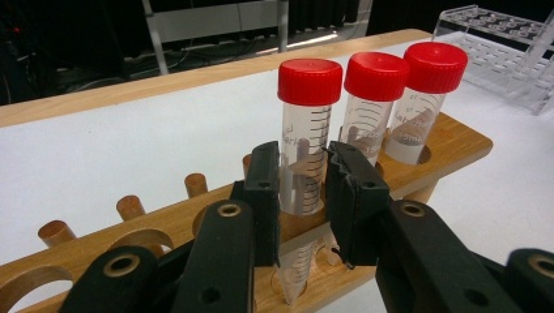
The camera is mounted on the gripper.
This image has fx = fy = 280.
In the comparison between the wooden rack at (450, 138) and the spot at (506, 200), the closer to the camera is the wooden rack at (450, 138).
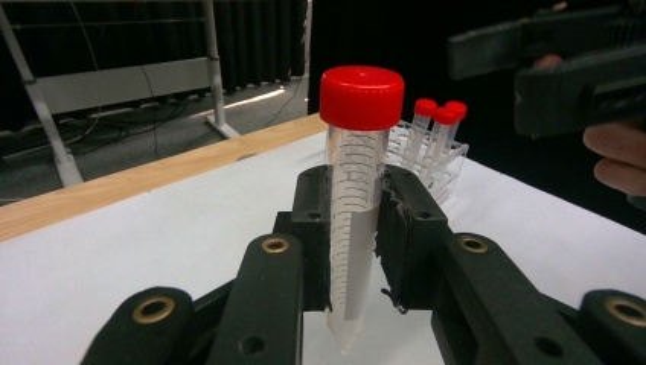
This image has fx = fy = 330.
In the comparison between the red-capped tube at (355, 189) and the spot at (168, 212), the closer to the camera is the red-capped tube at (355, 189).
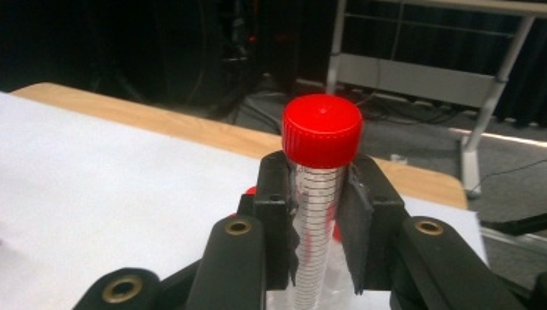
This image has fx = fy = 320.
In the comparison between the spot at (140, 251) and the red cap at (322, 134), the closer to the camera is the red cap at (322, 134).
